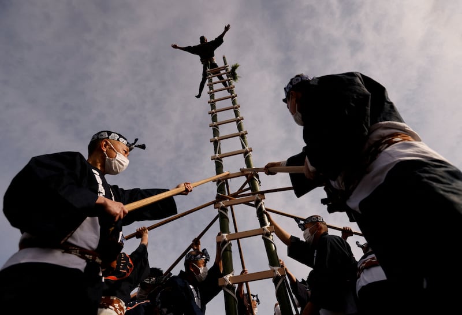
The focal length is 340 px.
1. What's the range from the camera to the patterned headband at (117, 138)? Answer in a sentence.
The patterned headband at (117, 138) has a depth from the camera of 6.0ft.
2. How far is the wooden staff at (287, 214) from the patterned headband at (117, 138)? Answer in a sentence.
The wooden staff at (287, 214) and the patterned headband at (117, 138) are 4.7ft apart.
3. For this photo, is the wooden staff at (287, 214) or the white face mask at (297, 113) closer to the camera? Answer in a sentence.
Checking the wooden staff at (287, 214) against the white face mask at (297, 113), the one with less depth is the white face mask.
